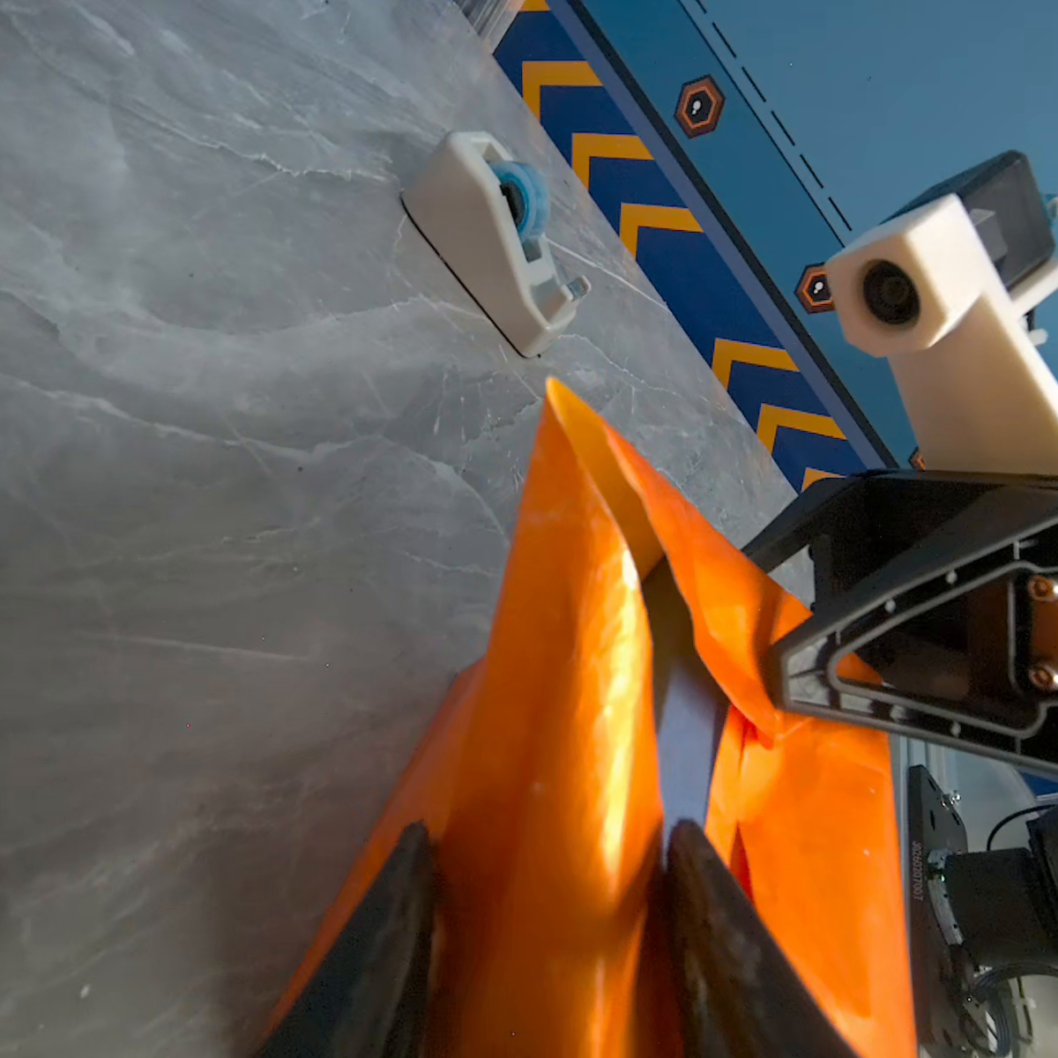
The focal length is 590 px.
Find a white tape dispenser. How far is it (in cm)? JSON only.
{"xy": [496, 239], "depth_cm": 34.0}
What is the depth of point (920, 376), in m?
0.187
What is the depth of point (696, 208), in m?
0.594
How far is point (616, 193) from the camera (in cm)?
61.9
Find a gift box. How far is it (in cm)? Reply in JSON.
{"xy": [684, 733], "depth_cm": 11.5}
